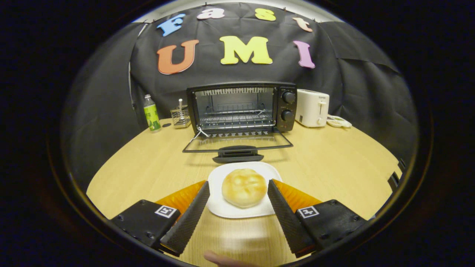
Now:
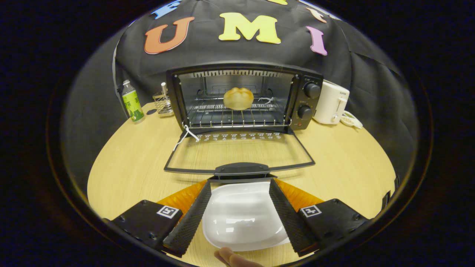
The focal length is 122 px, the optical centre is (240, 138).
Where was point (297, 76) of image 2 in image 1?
[276, 88]
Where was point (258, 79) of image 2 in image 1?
[254, 97]
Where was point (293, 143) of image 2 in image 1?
[279, 138]
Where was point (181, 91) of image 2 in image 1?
[196, 103]
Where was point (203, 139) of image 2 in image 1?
[211, 140]
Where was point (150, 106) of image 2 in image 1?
[165, 121]
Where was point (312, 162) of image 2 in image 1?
[291, 144]
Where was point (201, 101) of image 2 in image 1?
[209, 115]
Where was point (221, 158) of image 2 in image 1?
hidden
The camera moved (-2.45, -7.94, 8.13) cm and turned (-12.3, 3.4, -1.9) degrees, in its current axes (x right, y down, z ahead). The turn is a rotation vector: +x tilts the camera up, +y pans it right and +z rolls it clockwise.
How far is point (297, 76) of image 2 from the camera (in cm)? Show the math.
Match in image 1: (276, 88)
Lens distortion: too large to triangulate
Depth by eye ≈ 19.4 cm
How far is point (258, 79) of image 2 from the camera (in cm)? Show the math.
Match in image 1: (254, 97)
Lens distortion: too large to triangulate
Depth by eye ≈ 38.4 cm
